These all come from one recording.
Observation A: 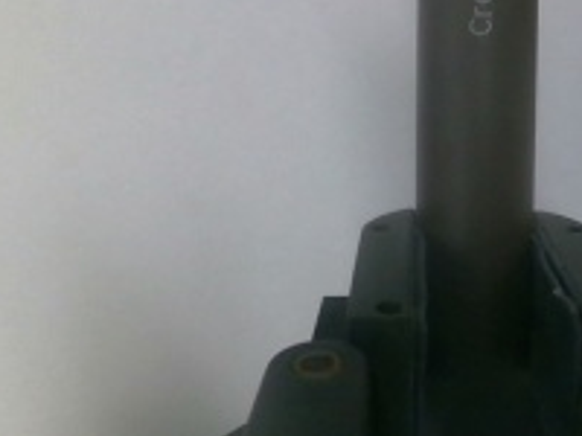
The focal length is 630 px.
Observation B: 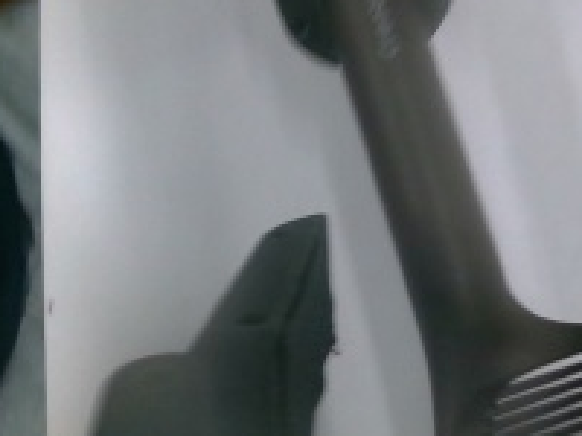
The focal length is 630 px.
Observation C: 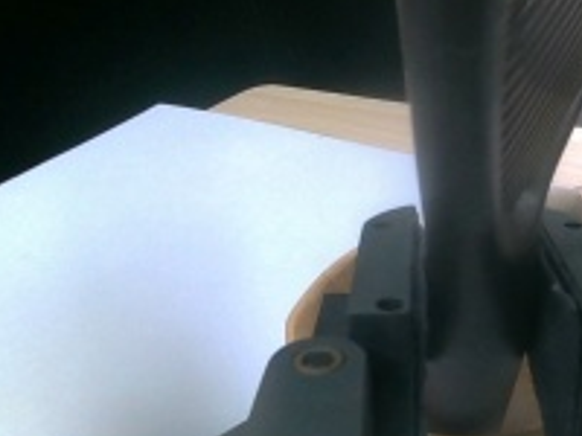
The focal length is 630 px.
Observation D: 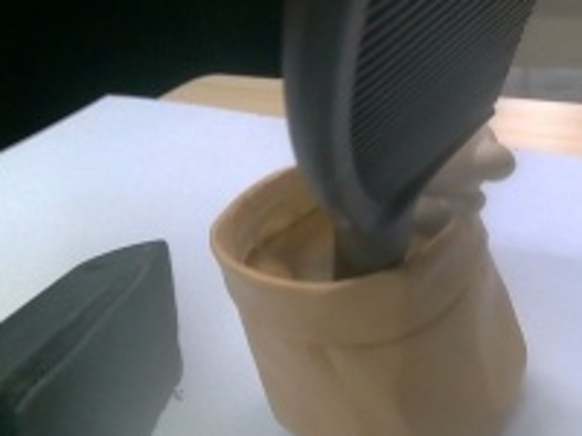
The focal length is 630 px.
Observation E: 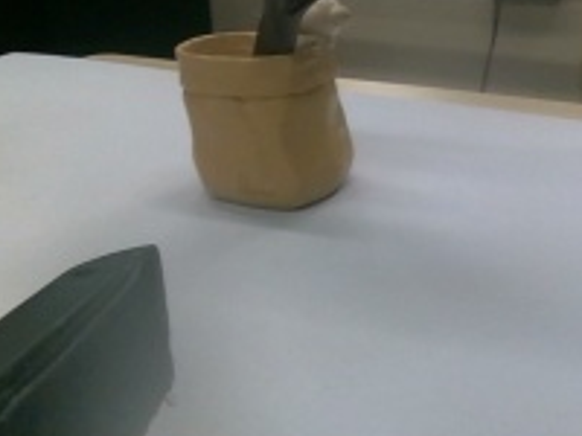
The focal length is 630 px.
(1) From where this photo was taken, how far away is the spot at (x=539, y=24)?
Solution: The camera is 54.8 inches from the spot at (x=539, y=24).
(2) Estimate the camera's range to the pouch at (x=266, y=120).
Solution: Estimated at 12.1 inches.
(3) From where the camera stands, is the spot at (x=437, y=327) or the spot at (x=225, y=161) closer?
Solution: The spot at (x=437, y=327).
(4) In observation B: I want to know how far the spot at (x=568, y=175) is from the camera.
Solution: Close to 6.5 inches.
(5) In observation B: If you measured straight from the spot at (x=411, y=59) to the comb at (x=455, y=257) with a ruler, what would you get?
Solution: Straight line: 1.2 inches.
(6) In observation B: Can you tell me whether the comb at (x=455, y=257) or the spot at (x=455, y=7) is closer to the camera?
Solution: The comb at (x=455, y=257) is closer.
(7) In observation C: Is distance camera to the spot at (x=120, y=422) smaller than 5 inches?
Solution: No.
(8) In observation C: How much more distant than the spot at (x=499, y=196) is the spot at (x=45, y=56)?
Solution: About 48.4 inches further away.
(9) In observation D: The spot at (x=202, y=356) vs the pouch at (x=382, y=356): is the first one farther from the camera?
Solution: Yes.
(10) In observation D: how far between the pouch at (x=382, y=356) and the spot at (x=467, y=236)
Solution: About 1.5 inches apart.
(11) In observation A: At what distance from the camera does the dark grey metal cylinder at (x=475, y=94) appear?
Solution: The camera is 2.9 inches from the dark grey metal cylinder at (x=475, y=94).
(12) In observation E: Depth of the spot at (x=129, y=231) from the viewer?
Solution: Approximately 12.9 inches.
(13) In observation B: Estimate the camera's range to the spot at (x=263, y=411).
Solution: I'd estimate 2.9 inches.
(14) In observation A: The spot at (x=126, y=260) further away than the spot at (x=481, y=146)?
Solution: Yes.
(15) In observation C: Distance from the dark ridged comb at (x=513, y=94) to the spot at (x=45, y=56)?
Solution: Around 53.4 inches.
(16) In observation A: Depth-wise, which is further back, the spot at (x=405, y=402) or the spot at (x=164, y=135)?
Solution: Probably the spot at (x=164, y=135).
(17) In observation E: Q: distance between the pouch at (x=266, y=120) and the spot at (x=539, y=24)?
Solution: The distance is about 51.1 inches.
